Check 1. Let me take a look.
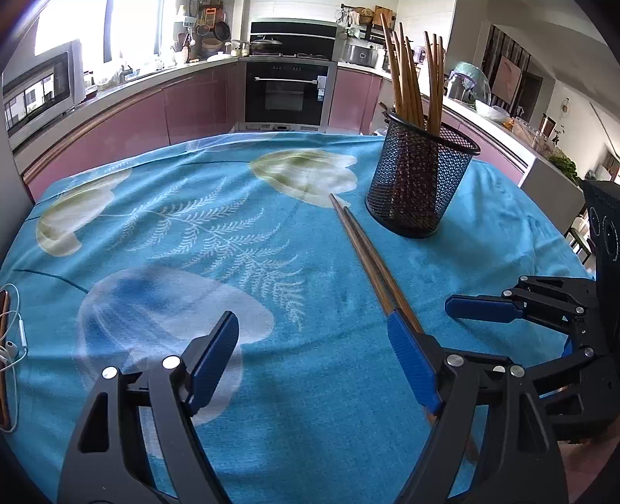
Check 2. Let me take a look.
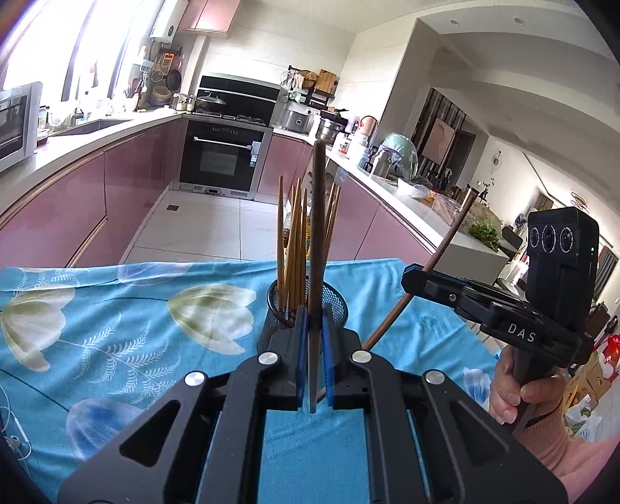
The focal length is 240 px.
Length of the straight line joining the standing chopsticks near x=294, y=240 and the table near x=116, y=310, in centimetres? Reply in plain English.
The Euclidean distance from the standing chopsticks near x=294, y=240 to the table near x=116, y=310 measures 26.2 centimeters.
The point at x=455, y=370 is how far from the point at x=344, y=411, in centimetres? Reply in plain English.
The point at x=455, y=370 lies at a distance from the point at x=344, y=411 of about 24.2 centimeters.
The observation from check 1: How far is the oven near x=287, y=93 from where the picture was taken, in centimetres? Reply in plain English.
From the lens, the oven near x=287, y=93 is about 190.4 centimeters away.
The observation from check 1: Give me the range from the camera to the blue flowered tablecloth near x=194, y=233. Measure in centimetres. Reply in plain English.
Measured from the camera, the blue flowered tablecloth near x=194, y=233 is 17.9 centimeters away.
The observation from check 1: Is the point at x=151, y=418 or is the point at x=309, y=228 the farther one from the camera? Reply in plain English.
Of the point at x=151, y=418 and the point at x=309, y=228, the one farther from the camera is the point at x=309, y=228.
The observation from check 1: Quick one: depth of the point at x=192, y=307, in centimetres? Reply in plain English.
The z-distance from the camera to the point at x=192, y=307 is 13.6 centimeters.
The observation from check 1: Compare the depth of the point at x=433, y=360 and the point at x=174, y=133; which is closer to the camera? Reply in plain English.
When the point at x=433, y=360 and the point at x=174, y=133 are compared by distance to the camera, the closer is the point at x=433, y=360.
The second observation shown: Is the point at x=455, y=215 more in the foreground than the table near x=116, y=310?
no
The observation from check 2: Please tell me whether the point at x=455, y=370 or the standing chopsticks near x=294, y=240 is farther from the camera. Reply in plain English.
Depth comparison of the point at x=455, y=370 and the standing chopsticks near x=294, y=240: the farther is the point at x=455, y=370.
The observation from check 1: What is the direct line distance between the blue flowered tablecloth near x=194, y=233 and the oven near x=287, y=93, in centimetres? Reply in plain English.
The distance from the blue flowered tablecloth near x=194, y=233 to the oven near x=287, y=93 is 226.9 centimeters.
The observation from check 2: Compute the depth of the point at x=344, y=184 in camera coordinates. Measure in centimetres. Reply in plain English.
The point at x=344, y=184 lies at roughly 140.5 centimeters from the camera.
